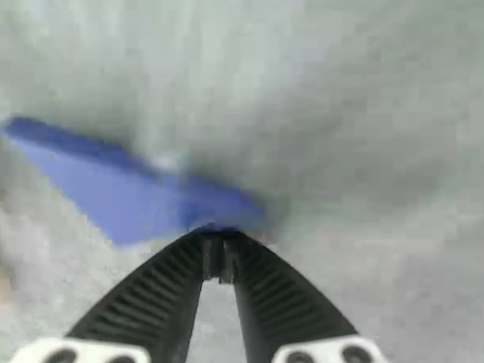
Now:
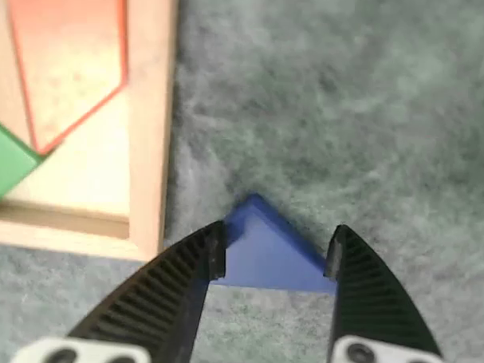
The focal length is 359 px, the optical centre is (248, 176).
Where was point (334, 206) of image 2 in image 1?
hidden
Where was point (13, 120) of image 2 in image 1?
out of view
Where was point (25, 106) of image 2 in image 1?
out of view
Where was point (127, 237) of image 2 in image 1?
out of view
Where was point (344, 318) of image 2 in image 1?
on the gripper
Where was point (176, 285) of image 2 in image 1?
on the gripper
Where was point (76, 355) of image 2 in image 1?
on the gripper
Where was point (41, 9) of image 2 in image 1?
out of view
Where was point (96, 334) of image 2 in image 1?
on the gripper
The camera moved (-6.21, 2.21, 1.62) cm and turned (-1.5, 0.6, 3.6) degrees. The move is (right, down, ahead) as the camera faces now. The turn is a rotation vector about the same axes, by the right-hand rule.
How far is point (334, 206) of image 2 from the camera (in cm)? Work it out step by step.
Same point in image 1: hidden, so can't triangulate
Depth ≈ 11.9 cm
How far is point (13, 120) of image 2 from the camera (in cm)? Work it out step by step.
Same point in image 1: out of view, so can't triangulate
Depth ≈ 9.5 cm
